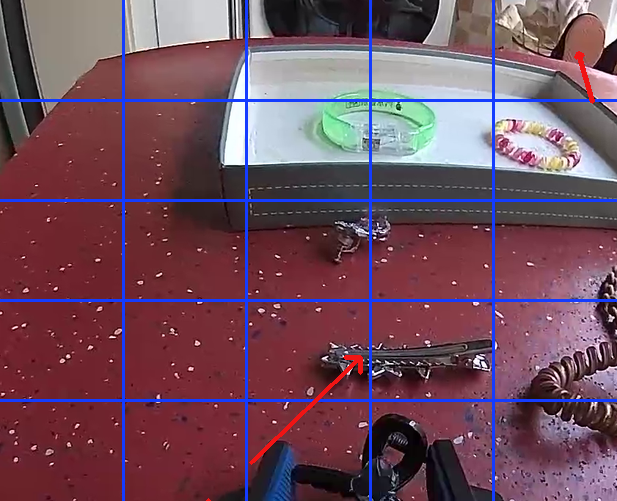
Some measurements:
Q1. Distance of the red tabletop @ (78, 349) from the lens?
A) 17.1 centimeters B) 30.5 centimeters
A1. A)

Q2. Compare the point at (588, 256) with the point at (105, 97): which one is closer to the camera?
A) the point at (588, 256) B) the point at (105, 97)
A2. A)

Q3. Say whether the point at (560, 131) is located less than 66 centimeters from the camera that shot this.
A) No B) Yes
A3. B)

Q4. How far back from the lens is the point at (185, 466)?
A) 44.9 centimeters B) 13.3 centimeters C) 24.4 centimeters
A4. B)

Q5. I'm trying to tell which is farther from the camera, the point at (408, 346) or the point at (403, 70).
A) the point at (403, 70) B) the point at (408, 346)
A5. A)

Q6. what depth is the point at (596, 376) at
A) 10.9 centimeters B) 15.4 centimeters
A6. B)

